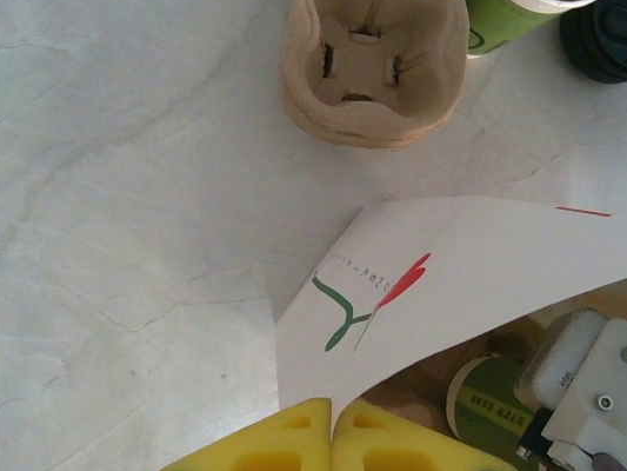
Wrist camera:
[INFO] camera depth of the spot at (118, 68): 31.7 cm
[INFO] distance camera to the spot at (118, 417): 31.2 cm
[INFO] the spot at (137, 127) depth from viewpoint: 31.8 cm
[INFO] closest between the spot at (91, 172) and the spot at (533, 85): The spot at (91, 172)
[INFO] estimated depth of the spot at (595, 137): 37.7 cm
